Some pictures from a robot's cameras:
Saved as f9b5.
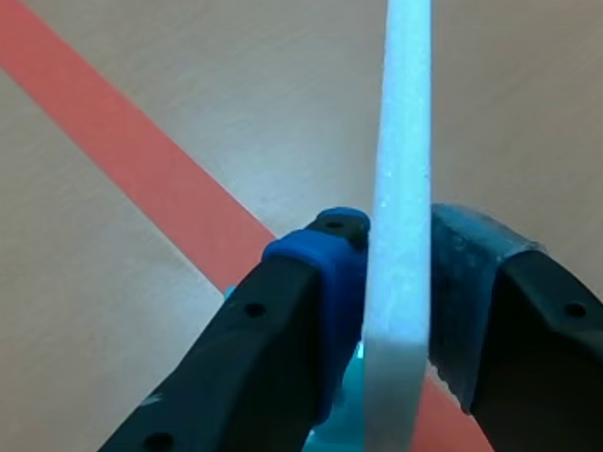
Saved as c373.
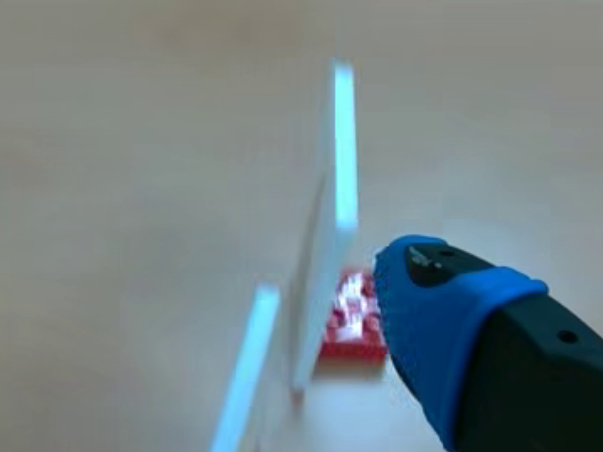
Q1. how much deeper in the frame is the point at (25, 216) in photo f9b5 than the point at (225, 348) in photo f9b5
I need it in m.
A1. 0.091

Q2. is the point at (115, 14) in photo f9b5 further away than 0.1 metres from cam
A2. Yes

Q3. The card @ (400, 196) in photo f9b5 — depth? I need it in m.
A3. 0.086

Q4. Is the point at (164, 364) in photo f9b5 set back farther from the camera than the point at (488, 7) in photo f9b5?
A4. No

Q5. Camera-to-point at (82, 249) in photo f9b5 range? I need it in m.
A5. 0.166

